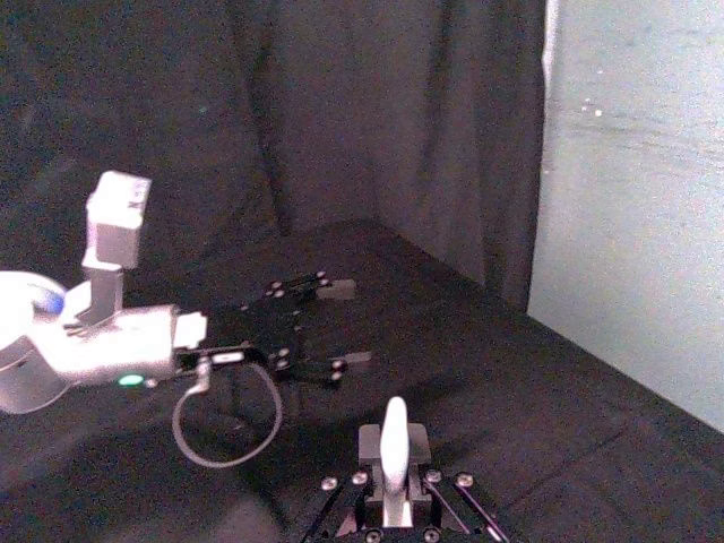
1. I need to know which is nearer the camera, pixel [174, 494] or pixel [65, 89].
pixel [174, 494]
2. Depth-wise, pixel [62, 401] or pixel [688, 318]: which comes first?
pixel [62, 401]
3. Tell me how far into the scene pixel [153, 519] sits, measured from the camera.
14.2 inches
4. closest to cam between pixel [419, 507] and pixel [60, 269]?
pixel [419, 507]
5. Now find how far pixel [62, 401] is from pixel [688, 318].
33.8 inches
